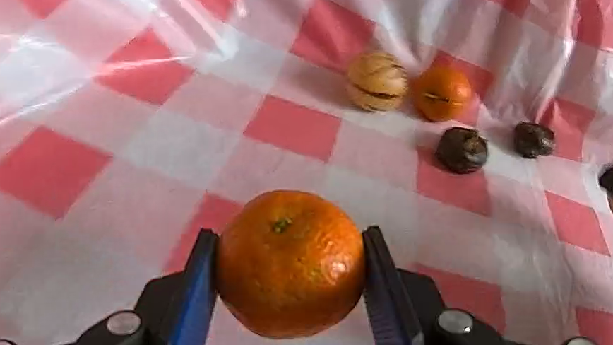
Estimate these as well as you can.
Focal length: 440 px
Looking at a see-through print of this image from behind, is the dark wrinkled fruit at pixel (x=464, y=151) to the left or right of the orange at pixel (x=292, y=254)? Left.
If a laser pointer held at the orange at pixel (x=292, y=254) put its dot on the dark wrinkled fruit at pixel (x=464, y=151), in which direction across the image was it shining, right or left? Right.
Reading the photo row by row from the bottom, which of the orange at pixel (x=292, y=254) or the dark wrinkled fruit at pixel (x=464, y=151) would you reach first? The orange.
To get the dark wrinkled fruit at pixel (x=464, y=151) sharp after focusing on the orange at pixel (x=292, y=254), would the focus have to move closer in? No.
